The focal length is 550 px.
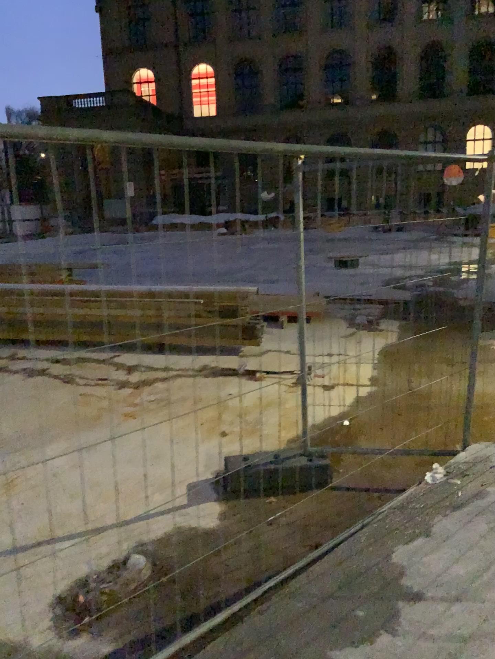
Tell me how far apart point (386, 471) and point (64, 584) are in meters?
1.87

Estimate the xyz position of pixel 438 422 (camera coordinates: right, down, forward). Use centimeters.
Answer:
(114, 59, 326)

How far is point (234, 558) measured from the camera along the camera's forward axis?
2609 millimetres

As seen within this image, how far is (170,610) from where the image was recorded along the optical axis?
238 cm

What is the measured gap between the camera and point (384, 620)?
204 centimetres

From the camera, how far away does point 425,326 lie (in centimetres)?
298

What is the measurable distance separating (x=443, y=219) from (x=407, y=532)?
5.21 feet

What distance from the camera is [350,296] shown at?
2508 millimetres

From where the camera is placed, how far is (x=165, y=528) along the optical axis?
306 centimetres

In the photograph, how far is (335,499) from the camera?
306cm

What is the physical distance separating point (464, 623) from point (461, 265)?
175 centimetres

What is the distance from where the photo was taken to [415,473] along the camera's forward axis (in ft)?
10.7

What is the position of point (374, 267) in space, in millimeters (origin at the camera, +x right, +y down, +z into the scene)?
(593, -254, 2553)

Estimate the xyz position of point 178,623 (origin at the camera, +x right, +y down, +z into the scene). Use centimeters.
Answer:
(-29, 126, 230)

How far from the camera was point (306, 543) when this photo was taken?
2754mm
